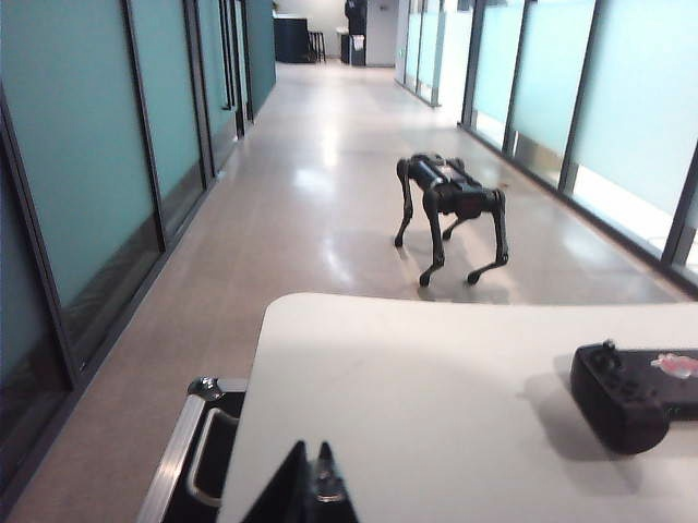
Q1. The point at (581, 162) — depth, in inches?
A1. 117 inches.

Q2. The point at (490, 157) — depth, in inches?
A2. 162 inches.

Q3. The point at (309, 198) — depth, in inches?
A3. 122 inches.

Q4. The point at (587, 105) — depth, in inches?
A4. 114 inches.

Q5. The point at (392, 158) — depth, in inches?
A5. 157 inches.

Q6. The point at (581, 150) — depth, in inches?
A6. 117 inches.

